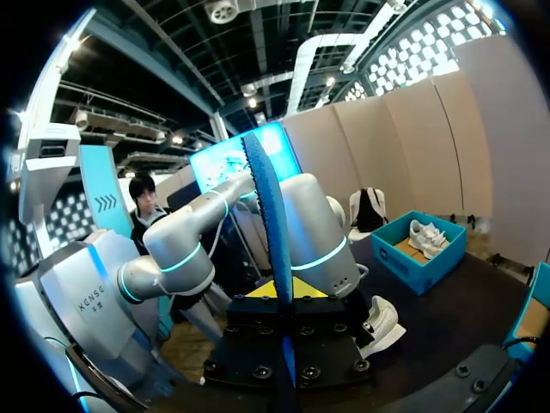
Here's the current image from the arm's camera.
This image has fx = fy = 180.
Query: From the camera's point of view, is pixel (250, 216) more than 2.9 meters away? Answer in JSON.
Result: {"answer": false}
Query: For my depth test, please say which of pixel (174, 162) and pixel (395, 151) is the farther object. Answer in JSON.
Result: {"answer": "pixel (174, 162)"}
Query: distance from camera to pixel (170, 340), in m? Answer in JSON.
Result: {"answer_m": 1.53}
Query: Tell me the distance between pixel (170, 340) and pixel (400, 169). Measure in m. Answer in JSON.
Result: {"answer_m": 3.81}
